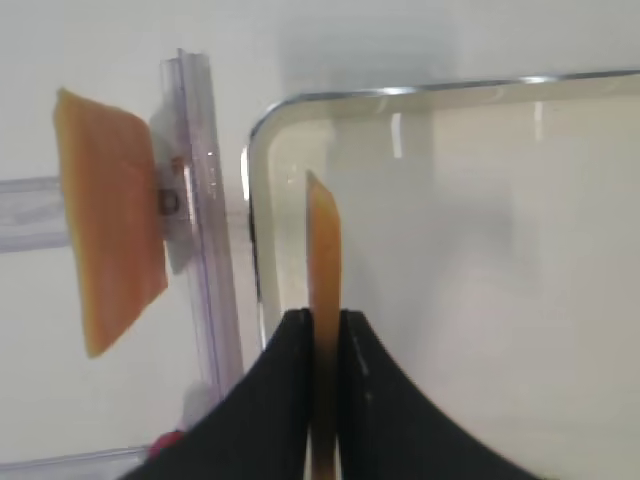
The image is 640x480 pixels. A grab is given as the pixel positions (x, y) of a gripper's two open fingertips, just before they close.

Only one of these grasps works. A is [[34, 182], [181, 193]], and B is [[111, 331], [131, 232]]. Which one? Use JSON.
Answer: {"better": "A", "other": "finger_hits_object"}

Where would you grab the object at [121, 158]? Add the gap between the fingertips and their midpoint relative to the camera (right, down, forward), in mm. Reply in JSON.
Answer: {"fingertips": [[46, 251], [170, 134]], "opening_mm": 62, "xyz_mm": [-76, -9, 176]}

